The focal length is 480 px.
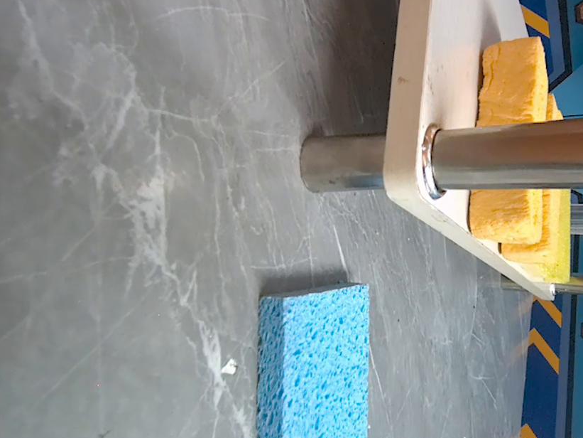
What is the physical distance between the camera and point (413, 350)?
35.3 cm

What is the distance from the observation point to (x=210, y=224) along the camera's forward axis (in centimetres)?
19.1

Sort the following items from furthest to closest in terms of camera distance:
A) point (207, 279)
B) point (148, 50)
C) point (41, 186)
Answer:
point (207, 279)
point (148, 50)
point (41, 186)

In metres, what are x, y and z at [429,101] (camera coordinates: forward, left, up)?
(0.195, -0.059, 0.047)

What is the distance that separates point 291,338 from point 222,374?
3.0 centimetres

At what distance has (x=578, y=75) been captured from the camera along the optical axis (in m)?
0.64

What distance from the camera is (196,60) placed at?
0.604 ft

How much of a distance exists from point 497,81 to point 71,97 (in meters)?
0.20

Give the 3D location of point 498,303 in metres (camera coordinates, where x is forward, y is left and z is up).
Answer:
(0.582, -0.270, -0.103)

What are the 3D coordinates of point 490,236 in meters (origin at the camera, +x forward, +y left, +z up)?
(0.242, -0.107, -0.009)

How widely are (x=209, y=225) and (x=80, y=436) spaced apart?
74mm

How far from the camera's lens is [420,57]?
0.19 m

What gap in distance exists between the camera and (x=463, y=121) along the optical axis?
234 mm

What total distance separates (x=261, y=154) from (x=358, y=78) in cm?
9.8

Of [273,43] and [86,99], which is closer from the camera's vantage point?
[86,99]

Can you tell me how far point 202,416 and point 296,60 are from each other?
0.489ft

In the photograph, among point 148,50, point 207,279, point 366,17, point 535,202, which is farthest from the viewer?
point 366,17

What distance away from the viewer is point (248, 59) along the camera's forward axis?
20.5 centimetres

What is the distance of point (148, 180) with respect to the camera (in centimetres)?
17.0

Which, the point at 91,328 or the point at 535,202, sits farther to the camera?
the point at 535,202

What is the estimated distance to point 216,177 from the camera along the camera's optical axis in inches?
7.59

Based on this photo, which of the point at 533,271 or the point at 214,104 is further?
the point at 533,271

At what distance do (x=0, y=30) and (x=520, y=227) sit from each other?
214mm
